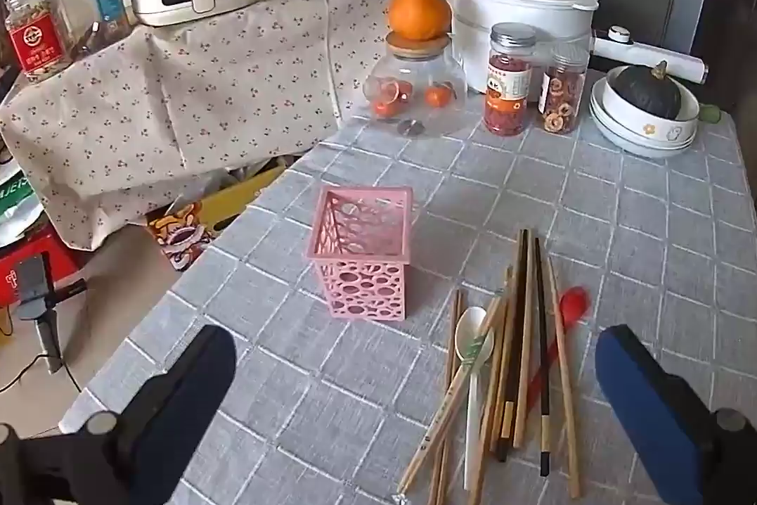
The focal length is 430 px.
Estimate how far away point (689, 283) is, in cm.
40.2
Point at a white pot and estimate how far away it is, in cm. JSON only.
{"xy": [556, 1], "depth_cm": 50.5}
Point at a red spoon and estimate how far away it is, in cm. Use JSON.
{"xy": [575, 299], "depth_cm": 38.8}
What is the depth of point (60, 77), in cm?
47.2
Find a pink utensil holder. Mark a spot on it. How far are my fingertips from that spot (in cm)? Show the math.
Where the fingertips would meet: at (412, 321), depth ≈ 13.1 cm
Pink utensil holder: at (360, 230), depth ≈ 39.2 cm
Ahead = object depth − fingertip depth = 39.2 − 13.1 = 26.1 cm
Right of the fingertips ≈ -4.8 cm
Down from the fingertips ≈ -1.5 cm
Distance = √(ahead² + right² + down²) = √(26.1² + (-4.8)² + (-1.5)²) = 26.6 cm
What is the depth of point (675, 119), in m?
0.515
